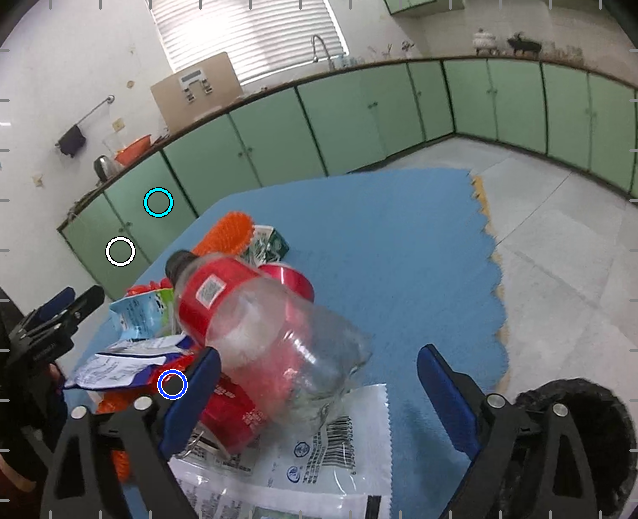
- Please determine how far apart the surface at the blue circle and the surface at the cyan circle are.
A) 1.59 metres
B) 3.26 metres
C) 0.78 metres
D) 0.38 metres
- A
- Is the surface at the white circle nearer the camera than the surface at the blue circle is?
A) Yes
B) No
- B
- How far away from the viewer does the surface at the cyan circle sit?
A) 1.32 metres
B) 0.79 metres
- A
